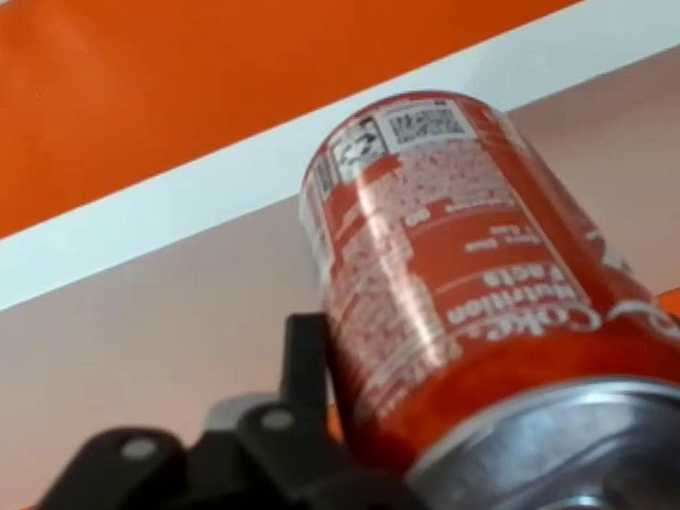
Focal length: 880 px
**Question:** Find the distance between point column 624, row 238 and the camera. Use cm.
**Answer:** about 35.0 cm

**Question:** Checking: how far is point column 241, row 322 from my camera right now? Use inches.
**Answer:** about 12.8 in

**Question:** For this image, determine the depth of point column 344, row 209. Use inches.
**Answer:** about 6.5 in

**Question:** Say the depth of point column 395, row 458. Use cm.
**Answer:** about 12.0 cm

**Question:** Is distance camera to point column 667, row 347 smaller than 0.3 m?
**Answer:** yes

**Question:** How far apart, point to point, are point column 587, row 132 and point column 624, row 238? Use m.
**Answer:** about 0.092 m

